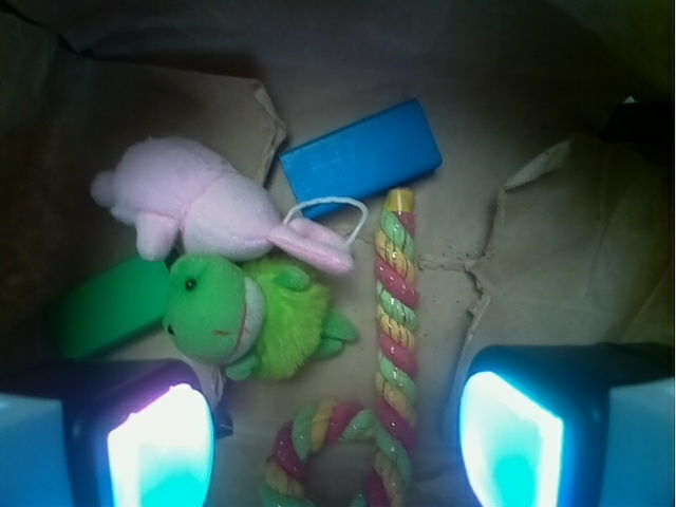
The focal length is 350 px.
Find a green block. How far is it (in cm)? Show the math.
Position in the image: (106, 313)
Edges: (97, 276), (129, 339)
Span in the image = √((129 - 97)² + (339 - 276)²) = 71 px
Physical span ≈ 3.3 cm
Distance = focal length · physical span / span in the image = 350 · 3.3 / 71 = 16.3 cm
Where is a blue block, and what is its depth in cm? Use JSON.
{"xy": [359, 158], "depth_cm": 15.5}
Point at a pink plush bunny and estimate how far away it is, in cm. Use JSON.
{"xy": [206, 210], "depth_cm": 12.8}
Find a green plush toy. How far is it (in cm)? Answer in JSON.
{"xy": [249, 317], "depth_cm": 12.6}
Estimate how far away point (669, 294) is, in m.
0.120
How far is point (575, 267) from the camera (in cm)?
16.2
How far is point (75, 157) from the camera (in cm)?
16.9
